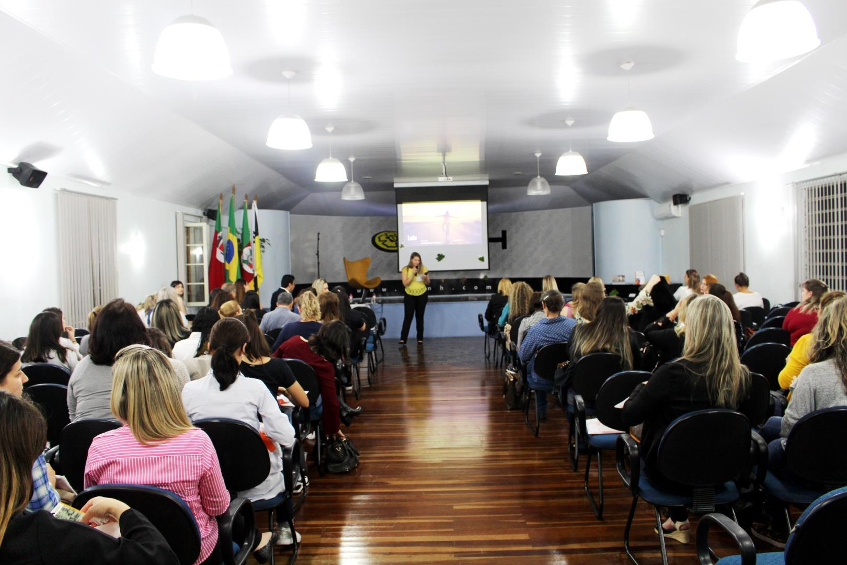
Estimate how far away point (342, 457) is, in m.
4.44
